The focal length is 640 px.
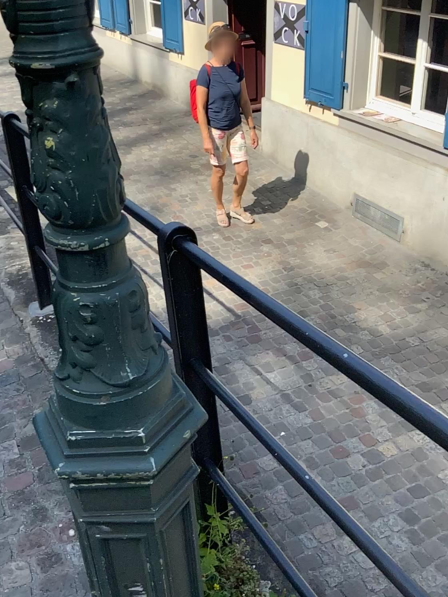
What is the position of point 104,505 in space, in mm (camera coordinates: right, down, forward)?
(-185, 321, 986)

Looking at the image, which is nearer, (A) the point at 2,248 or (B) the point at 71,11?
(B) the point at 71,11

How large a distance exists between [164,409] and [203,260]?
47 centimetres

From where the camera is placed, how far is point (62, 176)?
2.46 ft

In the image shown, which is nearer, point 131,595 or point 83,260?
point 83,260

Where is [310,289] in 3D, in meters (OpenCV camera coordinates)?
(0.68, -0.07, 4.98)

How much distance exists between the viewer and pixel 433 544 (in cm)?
308

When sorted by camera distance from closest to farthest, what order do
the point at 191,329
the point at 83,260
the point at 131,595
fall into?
the point at 83,260 < the point at 131,595 < the point at 191,329

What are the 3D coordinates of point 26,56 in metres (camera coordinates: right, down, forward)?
(-0.21, -0.26, 0.69)

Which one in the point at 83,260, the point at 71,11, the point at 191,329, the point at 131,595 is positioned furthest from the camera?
the point at 191,329

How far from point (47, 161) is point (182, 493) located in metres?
0.60

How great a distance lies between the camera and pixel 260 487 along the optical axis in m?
3.42

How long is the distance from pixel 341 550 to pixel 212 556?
158cm

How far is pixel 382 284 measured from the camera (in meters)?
4.94

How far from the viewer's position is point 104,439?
3.00 feet

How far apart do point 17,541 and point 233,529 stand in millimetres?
693

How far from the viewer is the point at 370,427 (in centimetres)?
378

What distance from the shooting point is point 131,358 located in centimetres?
89

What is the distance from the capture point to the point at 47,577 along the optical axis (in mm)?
1790

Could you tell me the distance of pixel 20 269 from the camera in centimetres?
386

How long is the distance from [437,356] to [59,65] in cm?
406

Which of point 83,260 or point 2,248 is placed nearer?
point 83,260

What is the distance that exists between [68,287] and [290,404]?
3.18 metres
